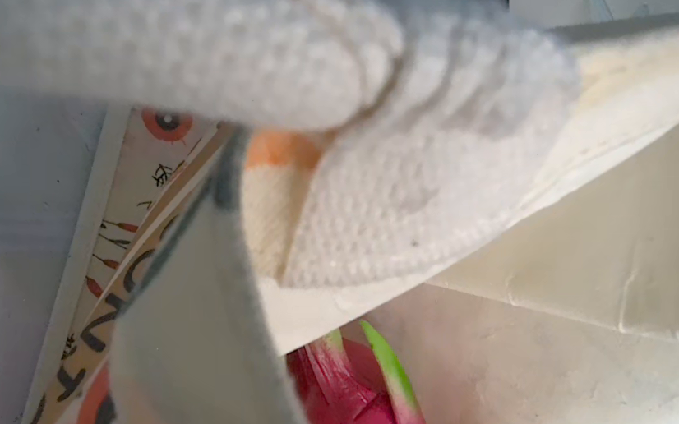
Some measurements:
Operator: Can you estimate how far pixel 602,303 is from pixel 589,128? (in inches)
Robot: around 3.4 inches
Operator: Is it more than 17 inches from the camera to pixel 33,163? True or false?
Robot: false
Operator: From the camera's point of view, which is nearer: pixel 48,348 or pixel 589,128?
Robot: pixel 589,128
Operator: the depth at pixel 576,306? (in inches)
Robot: around 6.2 inches
Operator: Pixel 602,303 closer than pixel 402,133? True or false?
Robot: false
